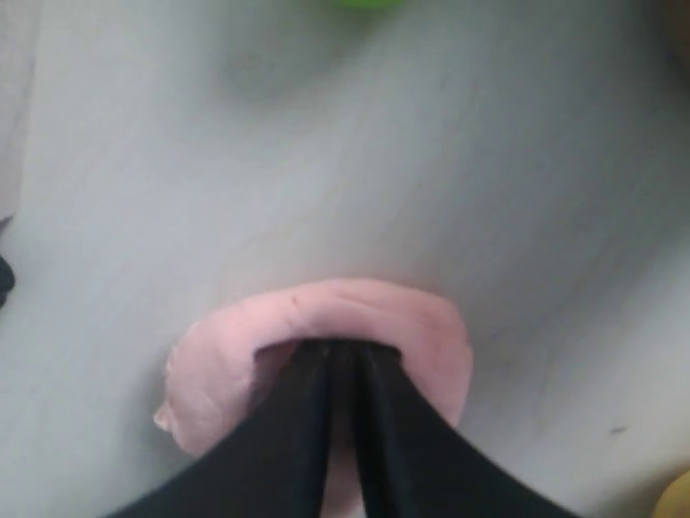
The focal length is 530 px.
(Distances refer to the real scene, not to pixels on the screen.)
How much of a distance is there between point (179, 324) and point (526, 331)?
78 millimetres

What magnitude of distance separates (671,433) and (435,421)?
8.5 centimetres

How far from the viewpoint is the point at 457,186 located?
0.113 m

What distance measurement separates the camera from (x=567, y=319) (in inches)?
4.84

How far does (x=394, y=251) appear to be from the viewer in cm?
11.5

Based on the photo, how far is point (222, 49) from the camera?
102mm

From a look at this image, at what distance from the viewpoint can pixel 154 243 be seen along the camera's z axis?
0.360ft

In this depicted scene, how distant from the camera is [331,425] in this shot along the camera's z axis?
80mm

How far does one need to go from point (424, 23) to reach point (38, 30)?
0.072m

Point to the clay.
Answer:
[217, 372]

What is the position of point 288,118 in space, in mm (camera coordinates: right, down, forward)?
(-11, -23, 106)

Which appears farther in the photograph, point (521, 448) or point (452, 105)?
point (521, 448)

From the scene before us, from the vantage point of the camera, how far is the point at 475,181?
11.3 cm

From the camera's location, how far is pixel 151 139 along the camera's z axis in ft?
0.344

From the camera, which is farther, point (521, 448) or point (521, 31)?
point (521, 448)

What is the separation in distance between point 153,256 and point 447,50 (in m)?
0.073

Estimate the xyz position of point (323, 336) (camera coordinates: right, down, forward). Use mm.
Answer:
(-4, 21, 111)
